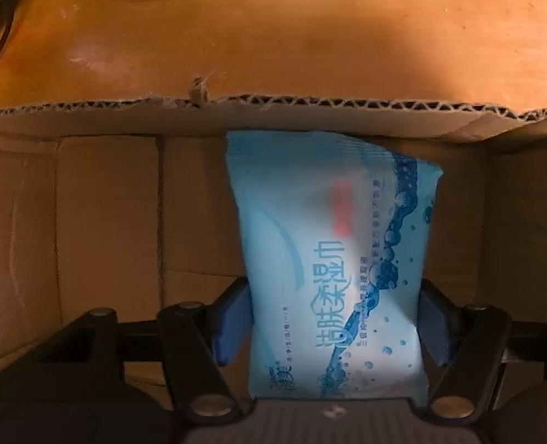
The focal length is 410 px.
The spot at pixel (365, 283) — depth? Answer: 13.0 centimetres
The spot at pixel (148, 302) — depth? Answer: 19.3 centimetres
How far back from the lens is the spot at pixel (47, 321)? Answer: 18.7 centimetres
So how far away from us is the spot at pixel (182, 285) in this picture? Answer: 18.9 centimetres
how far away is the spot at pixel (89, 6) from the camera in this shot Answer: 19.1 centimetres
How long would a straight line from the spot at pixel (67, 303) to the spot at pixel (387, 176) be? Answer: 17.7 centimetres
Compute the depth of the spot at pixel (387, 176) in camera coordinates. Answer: 12.8 centimetres
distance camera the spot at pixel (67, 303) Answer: 20.0 centimetres
